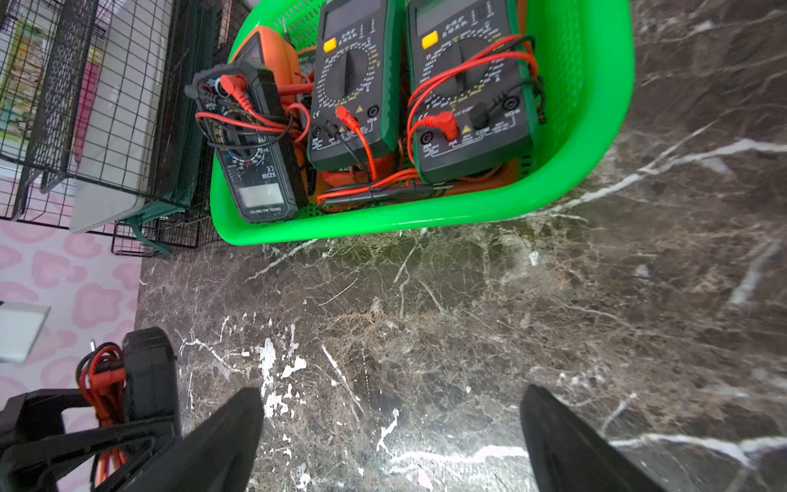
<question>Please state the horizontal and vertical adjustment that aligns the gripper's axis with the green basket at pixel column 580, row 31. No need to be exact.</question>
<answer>4 inches to the right, 5 inches up</answer>
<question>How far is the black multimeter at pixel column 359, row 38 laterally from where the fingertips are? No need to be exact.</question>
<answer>1 inch to the left</answer>
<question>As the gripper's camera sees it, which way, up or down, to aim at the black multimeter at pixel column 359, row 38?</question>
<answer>up</answer>
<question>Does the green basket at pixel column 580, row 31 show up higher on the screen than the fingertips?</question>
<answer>yes</answer>
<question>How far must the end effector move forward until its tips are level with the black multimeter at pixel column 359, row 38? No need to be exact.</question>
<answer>9 inches</answer>
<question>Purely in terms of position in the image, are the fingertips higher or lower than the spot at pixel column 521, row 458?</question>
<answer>higher</answer>
